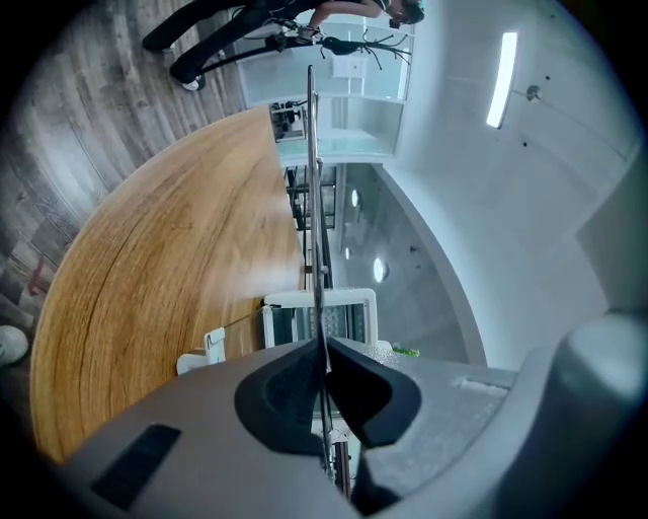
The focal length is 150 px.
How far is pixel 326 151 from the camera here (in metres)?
2.289

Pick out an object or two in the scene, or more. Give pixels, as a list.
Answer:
- rack (315,194)

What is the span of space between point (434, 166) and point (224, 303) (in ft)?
11.415

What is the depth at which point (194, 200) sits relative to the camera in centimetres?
16.4

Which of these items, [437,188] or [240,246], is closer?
[240,246]

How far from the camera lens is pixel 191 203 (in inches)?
6.24

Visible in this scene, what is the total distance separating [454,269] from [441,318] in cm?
207.4

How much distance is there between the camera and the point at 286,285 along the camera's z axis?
61.5cm

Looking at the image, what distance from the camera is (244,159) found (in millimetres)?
291

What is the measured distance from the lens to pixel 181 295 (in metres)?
0.140

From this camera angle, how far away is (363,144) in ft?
7.870

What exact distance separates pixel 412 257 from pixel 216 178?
3.888 meters

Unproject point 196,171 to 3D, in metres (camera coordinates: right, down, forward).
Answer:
(-0.175, -0.124, 0.160)

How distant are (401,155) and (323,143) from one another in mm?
1430

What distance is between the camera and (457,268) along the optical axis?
1215 mm

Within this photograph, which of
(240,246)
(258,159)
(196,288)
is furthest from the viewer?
(258,159)

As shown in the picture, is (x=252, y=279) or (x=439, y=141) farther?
(x=439, y=141)

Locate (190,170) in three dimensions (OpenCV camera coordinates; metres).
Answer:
(-0.176, -0.119, 0.149)
